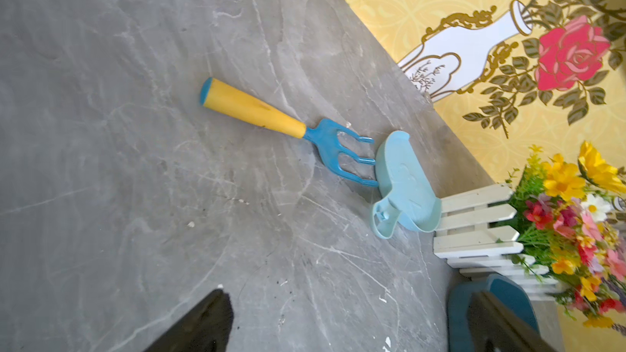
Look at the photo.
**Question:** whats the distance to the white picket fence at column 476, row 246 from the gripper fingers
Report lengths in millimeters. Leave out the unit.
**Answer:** 312

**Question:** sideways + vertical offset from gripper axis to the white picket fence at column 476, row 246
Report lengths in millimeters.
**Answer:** right by 175, then down by 167

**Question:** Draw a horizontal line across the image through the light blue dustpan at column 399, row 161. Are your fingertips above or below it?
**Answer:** below

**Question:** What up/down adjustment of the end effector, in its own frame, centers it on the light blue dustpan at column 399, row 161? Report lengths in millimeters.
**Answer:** down by 99

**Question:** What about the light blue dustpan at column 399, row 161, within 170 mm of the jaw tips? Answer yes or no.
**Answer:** no

